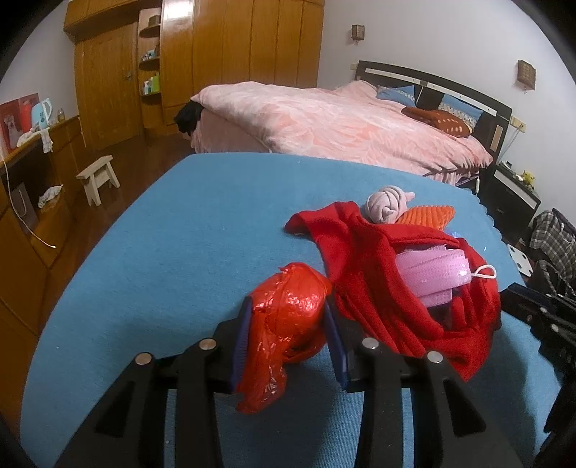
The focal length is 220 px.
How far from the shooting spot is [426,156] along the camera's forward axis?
635 mm

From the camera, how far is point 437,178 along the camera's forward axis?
0.759 m

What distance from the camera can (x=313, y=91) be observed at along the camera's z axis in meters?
1.502

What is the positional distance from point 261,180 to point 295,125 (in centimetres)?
26.7

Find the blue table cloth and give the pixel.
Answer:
(180, 252)

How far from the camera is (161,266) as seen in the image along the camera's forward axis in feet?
0.564

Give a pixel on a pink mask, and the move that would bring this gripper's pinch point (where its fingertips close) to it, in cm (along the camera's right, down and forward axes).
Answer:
(432,277), offset (9.4, -1.4, -1.1)

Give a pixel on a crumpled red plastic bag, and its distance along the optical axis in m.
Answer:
(288,317), 0.107 m

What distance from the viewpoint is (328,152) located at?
435mm

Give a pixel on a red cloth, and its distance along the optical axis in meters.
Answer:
[374, 274], 0.140 meters

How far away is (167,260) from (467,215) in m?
0.426

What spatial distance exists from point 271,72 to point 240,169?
3.027m

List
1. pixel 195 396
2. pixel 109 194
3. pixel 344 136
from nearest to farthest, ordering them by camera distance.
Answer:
pixel 195 396, pixel 344 136, pixel 109 194

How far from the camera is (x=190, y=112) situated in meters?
1.217

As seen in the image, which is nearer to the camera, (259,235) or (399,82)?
(259,235)

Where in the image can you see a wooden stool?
(97, 176)

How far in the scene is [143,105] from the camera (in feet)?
6.336

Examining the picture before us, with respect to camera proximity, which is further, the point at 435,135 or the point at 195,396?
the point at 435,135

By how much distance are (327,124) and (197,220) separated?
0.444 metres

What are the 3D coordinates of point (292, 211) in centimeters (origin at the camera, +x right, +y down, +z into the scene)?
(0.5, -3.7, 23.9)

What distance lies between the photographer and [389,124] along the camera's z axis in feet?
2.093

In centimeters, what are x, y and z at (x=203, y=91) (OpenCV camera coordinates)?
(-55.9, -102.6, 112.7)

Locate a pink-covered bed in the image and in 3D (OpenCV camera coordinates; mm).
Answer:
(342, 122), at (148, -332, 520)
